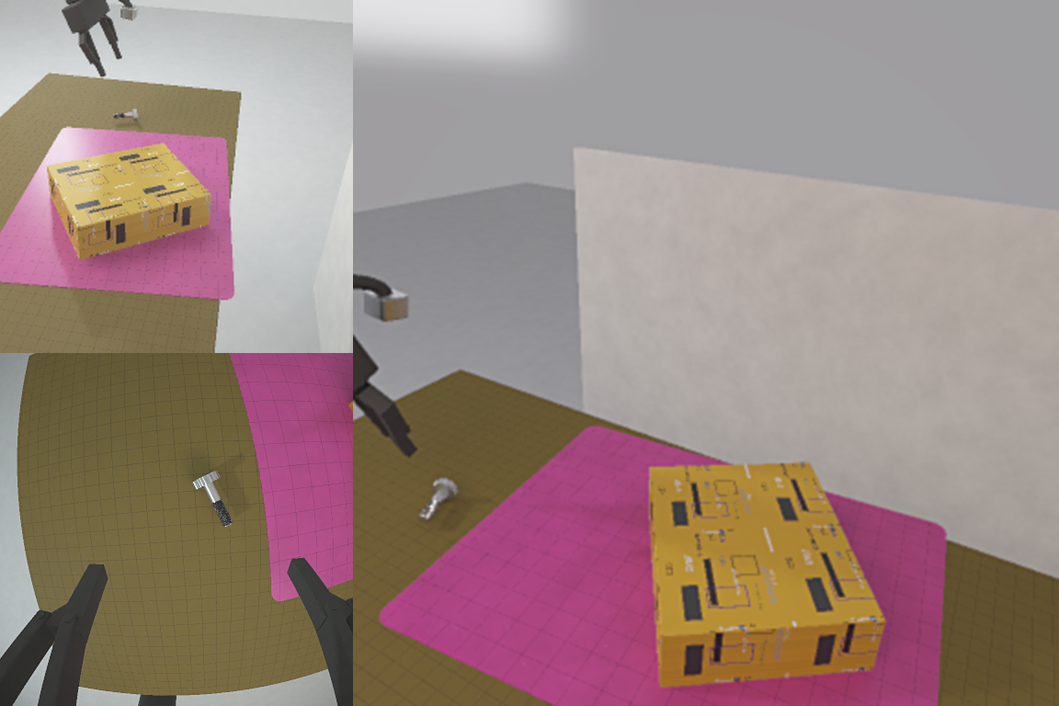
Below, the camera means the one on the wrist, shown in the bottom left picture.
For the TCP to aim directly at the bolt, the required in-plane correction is 0.9 in right and 0.0 in up.
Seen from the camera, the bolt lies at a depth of 8.3 in.
